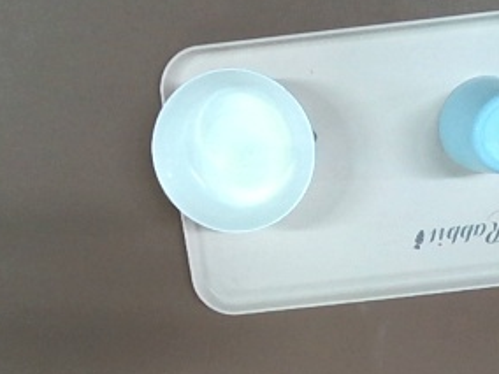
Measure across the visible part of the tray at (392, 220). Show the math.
Actual size ≈ 22.1 cm
Opposite edges: (351, 28), (382, 297)
Size in the image = √((382 − 351)² + (297 − 28)²) = 271 px
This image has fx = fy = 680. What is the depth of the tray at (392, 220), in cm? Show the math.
Distance from the camera = focal length × actual size / size in the image = 680 × 22.1 / 271 = 55.5 cm
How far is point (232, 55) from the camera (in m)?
0.533
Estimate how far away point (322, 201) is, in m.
0.567
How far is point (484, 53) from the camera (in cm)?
53.3
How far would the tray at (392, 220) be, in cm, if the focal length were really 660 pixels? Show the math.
Distance from the camera = focal length × actual size / size in the image = 660 × 22.1 / 271 = 53.8 cm
